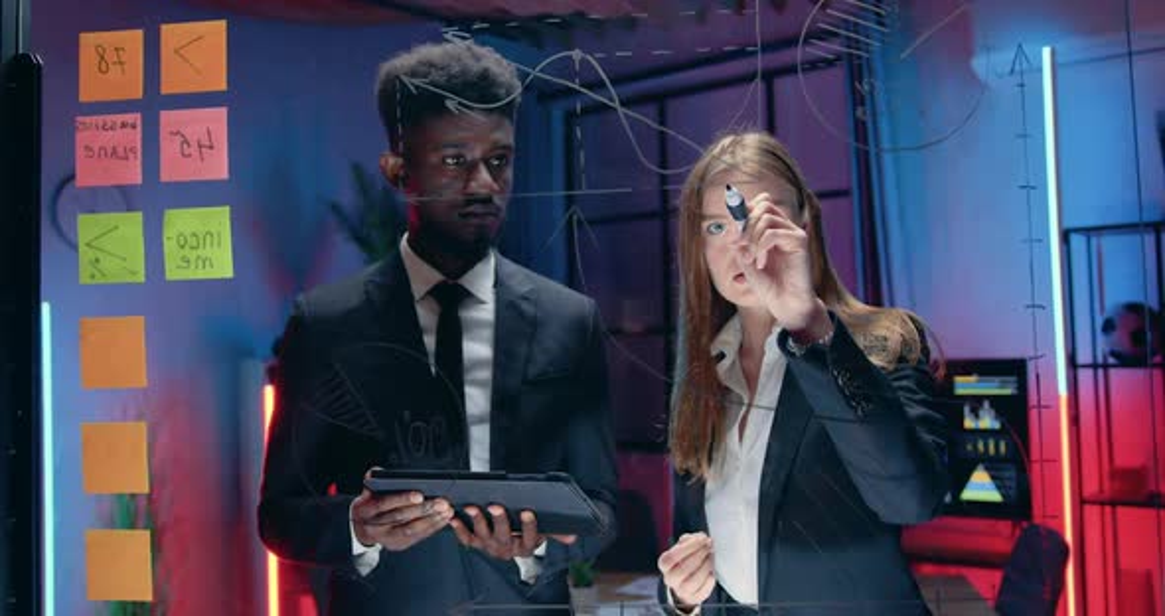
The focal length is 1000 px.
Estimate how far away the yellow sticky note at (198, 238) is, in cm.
141.4
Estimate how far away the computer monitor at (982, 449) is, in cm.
125.9
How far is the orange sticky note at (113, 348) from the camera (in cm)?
145.0
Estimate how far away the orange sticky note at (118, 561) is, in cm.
144.7
